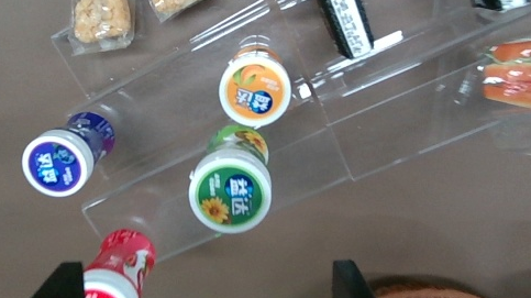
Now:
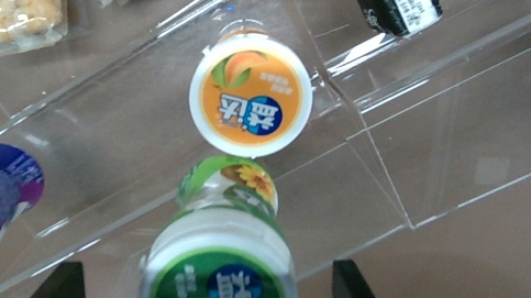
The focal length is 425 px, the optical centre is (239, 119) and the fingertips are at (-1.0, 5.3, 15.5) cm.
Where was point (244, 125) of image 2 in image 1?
[250, 107]
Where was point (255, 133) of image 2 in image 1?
[256, 112]
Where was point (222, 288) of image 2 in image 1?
[232, 187]
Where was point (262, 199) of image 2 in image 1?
[257, 149]
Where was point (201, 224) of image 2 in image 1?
[223, 154]
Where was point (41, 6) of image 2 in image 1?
[119, 20]
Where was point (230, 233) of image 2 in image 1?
[238, 159]
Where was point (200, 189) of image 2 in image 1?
[223, 141]
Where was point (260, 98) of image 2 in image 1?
[260, 92]
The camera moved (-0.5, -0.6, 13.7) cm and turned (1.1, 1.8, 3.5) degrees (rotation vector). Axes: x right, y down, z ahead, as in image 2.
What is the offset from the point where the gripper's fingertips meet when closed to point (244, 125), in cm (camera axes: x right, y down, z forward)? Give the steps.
Same point in image 1: (250, 107)
Lens distortion: small
With the camera's turn undone = (250, 107) rotated by (-1.1, -1.8, -3.5) degrees = (236, 115)
Disparity in y = 115 - 125 = -10 px
Pixels from centre = 115 - 119 = -4 px
Depth = (focal length · move down - pixels from centre · move ahead) / disparity = (425 · (-0.6) - (-4) · 13.7) / (-10) = (-255 - (-54.8)) / (-10) = -200.2 / (-10) = 20.0 cm
Right of the camera = (x - centre x) · depth / focal length = (244 - 239) · 20.0 / 425 = 0.2 cm
Down from the camera = (y - centre y) · depth / focal length = (125 - 119) · 20.0 / 425 = 0.3 cm
Offset = (right, down, depth) - fingertips = (0.2, 0.3, 20.0) - (-1.0, 5.3, 15.5) = (1.2, -5.0, 4.5) cm
Between the fingers? no
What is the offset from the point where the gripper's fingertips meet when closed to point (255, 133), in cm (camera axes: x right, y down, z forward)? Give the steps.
Same point in image 1: (256, 112)
Lens distortion: small
With the camera's turn undone = (256, 112) rotated by (-1.1, -1.8, -3.5) degrees = (242, 120)
Disparity in x = 242 - 255 = -13 px
Pixels from centre = 242 - 239 = 3 px
Depth = (focal length · move right - pixels from centre · move ahead) / disparity = (425 · (-0.5) - 3 · 13.7) / (-13) = (-212.5 - 41.1) / (-13) = -253.6 / (-13) = 19.5 cm
Right of the camera = (x - centre x) · depth / focal length = (255 - 239) · 19.5 / 425 = 0.7 cm
Down from the camera = (y - centre y) · depth / focal length = (133 - 119) · 19.5 / 425 = 0.6 cm
Offset = (right, down, depth) - fingertips = (0.7, 0.6, 19.5) - (-1.0, 5.3, 15.5) = (1.7, -4.7, 4.0) cm
Between the fingers? no
